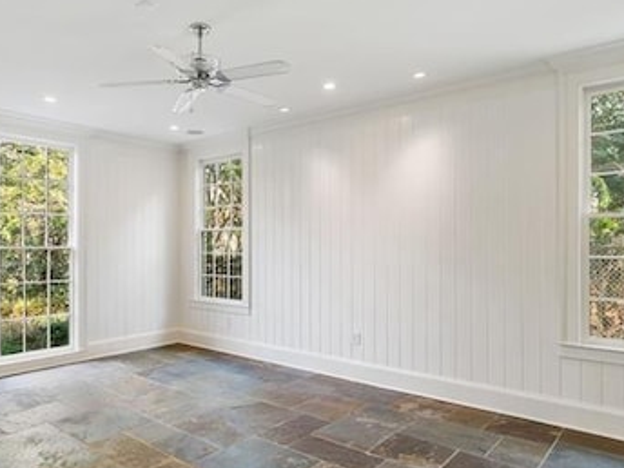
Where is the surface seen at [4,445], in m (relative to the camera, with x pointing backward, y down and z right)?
(-3.08, 1.39, -2.03)

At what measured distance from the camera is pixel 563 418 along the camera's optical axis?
3786 mm

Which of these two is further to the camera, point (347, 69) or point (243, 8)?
point (347, 69)

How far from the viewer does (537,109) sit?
156 inches

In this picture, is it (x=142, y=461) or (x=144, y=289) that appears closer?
(x=142, y=461)

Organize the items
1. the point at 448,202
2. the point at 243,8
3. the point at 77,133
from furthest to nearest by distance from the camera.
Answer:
the point at 77,133 > the point at 448,202 > the point at 243,8

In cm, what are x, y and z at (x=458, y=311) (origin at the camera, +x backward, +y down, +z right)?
(-429, 64, 118)

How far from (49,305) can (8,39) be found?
311cm

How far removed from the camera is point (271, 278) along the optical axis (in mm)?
5599

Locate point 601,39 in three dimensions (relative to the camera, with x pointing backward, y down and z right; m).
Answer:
(-3.51, -1.27, 1.86)

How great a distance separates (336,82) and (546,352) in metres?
2.65

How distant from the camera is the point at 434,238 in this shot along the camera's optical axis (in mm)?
4429

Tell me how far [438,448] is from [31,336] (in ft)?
13.9

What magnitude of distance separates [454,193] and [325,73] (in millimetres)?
1455

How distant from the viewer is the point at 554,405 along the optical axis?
383 centimetres

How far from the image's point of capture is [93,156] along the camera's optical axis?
5524mm

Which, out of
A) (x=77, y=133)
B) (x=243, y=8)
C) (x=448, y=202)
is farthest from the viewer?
(x=77, y=133)

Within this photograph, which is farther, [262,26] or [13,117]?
[13,117]

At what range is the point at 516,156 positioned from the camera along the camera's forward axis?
13.3 ft

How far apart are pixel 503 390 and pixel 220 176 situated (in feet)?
13.0

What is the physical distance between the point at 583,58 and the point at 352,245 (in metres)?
2.34

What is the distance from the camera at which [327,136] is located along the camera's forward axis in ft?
16.9

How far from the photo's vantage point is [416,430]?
11.9 feet
